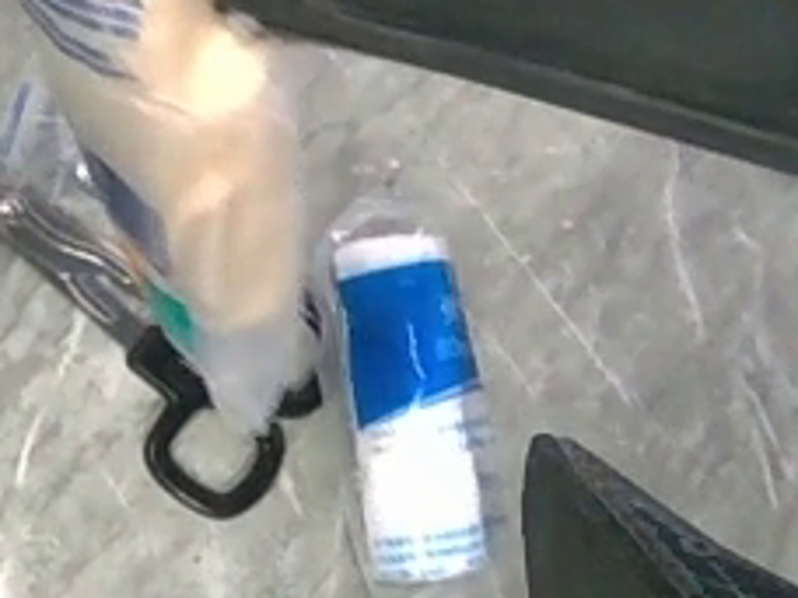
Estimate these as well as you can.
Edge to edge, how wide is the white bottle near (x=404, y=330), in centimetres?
3.3 centimetres
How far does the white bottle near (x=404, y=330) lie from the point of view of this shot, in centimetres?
33.2 centimetres
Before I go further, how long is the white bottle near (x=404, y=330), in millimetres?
96 millimetres
